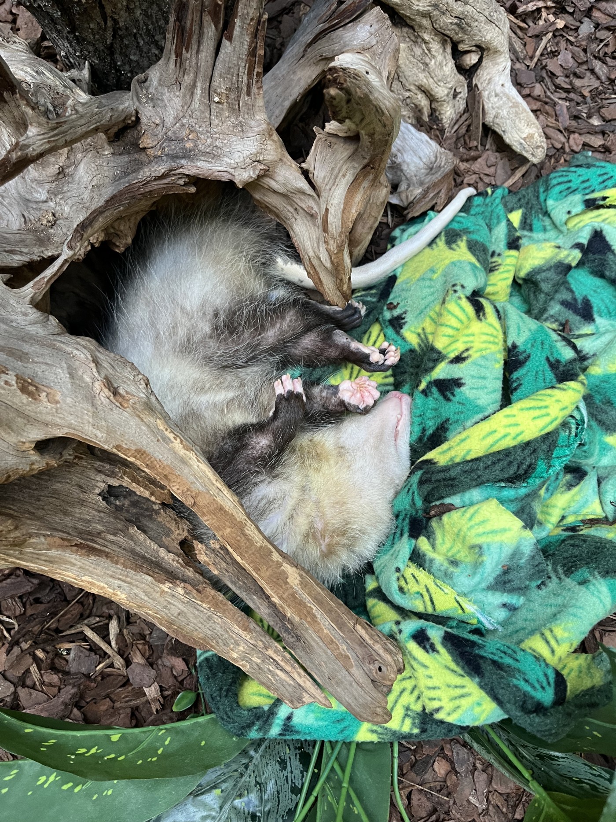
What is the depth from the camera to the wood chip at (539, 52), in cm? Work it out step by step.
Edge pixels: (550, 32), (529, 68)
Actual span parallel to the image plane ≈ 3.6 cm
Span in pixels = √((550 − 529)² + (68 − 32)²) = 42 px
Focal length ≈ 680 px
Distance = focal length × actual span / span in pixels = 680 × 3.6 / 42 = 58.3 cm
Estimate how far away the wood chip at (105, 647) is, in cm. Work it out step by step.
Edge pixels: (83, 624), (125, 671)
Actual span parallel to the image plane ≈ 4.6 cm
Span in pixels = √((125 − 83)² + (671 − 624)²) = 63 px
Distance = focal length × actual span / span in pixels = 680 × 4.6 / 63 = 49.7 cm
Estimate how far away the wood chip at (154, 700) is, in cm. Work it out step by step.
Edge pixels: (150, 685), (160, 710)
Actual span parallel to the image plane ≈ 1.9 cm
Span in pixels = √((160 − 150)² + (710 − 685)²) = 27 px
Distance = focal length × actual span / span in pixels = 680 × 1.9 / 27 = 47.9 cm
